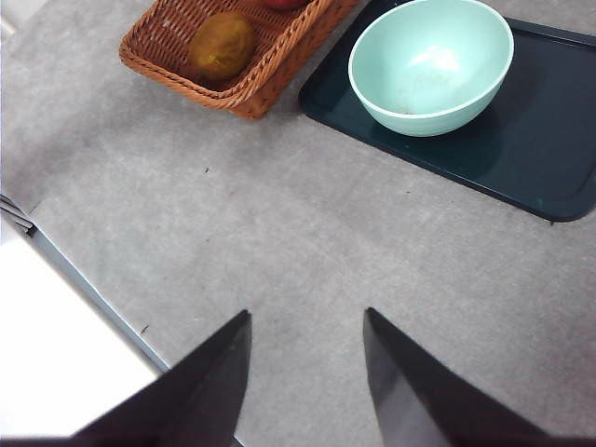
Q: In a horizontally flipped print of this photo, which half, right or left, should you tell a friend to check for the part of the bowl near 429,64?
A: left
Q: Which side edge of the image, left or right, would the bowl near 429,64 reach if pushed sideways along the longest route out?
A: left
